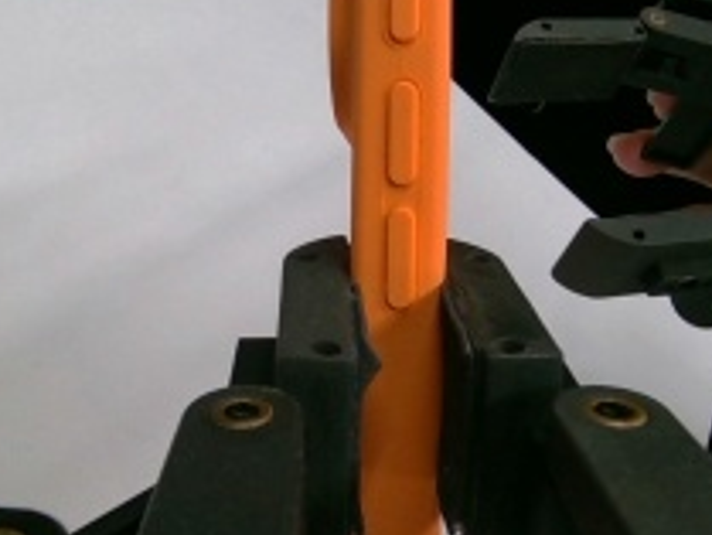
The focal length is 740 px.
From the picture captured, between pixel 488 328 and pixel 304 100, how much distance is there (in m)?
0.371

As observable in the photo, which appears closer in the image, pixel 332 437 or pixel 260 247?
pixel 332 437

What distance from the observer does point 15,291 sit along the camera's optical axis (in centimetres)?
25.2

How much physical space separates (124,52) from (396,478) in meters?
0.330

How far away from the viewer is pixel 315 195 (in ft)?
1.242

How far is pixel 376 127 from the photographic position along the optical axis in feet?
0.264

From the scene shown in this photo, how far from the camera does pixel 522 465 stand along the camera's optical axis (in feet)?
0.230

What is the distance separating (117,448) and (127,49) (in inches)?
8.40

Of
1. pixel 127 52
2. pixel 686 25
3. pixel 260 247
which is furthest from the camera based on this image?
pixel 127 52

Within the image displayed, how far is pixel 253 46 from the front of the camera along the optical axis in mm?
432

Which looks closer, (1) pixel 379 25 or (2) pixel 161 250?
(1) pixel 379 25

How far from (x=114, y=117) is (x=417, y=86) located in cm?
28.0

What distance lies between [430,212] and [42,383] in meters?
0.196

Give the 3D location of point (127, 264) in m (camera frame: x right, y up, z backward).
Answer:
(-0.089, 0.001, -0.286)

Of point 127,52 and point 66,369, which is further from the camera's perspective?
point 127,52

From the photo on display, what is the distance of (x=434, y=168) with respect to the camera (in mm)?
81

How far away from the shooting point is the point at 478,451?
0.071 meters

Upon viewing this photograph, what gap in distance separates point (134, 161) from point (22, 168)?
0.050m

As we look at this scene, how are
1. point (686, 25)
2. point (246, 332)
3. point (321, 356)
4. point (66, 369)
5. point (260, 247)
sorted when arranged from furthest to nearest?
point (260, 247) → point (246, 332) → point (66, 369) → point (686, 25) → point (321, 356)

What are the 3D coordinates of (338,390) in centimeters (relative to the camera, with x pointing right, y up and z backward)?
(-0.2, -1.1, -6.8)

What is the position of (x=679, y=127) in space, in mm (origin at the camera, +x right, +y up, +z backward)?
(101, 43, -234)

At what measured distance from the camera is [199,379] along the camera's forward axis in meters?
0.272

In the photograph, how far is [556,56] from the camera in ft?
0.674
